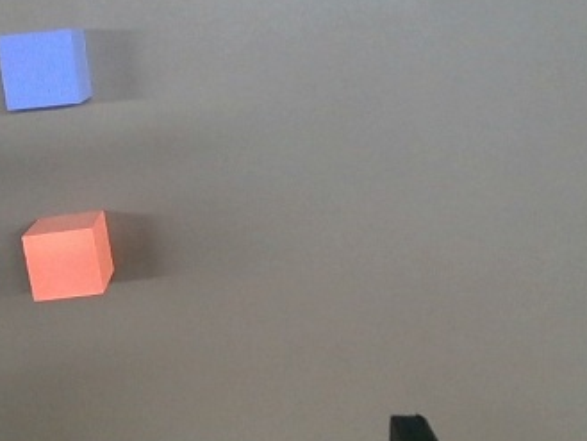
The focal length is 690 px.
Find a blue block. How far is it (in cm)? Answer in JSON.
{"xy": [43, 66], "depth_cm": 55.2}
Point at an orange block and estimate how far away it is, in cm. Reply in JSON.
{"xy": [68, 254], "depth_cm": 58.8}
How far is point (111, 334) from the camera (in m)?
0.67
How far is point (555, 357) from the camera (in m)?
0.68
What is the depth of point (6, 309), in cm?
65.9
